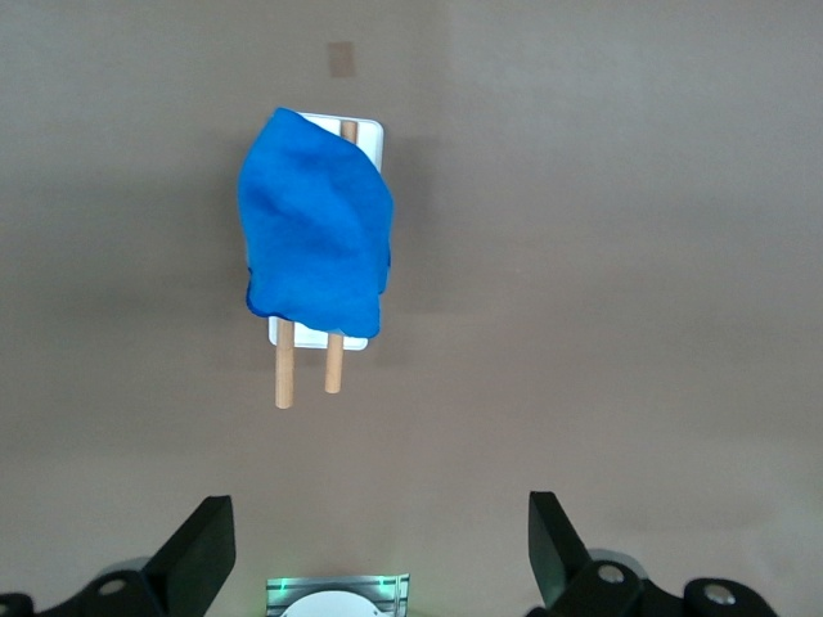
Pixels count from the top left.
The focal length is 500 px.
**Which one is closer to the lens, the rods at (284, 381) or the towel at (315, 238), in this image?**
towel

